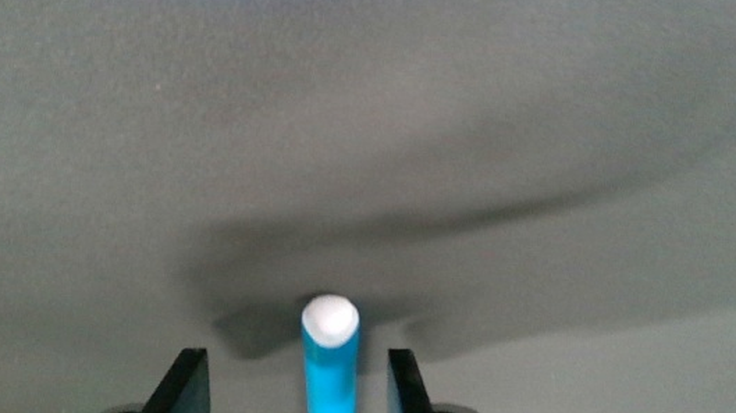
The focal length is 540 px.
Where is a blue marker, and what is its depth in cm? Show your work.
Pixel: (329, 399)
Opposite edges: (308, 408), (355, 408)
Size in pixels = 355 − 308 = 47 px
True size ≈ 1.4 cm
Distance = focal length × true size ÷ size in pixels = 540 × 1.4 ÷ 47 = 16.1 cm
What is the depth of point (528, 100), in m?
0.103
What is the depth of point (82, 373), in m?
0.169
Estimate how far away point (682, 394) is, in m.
0.173
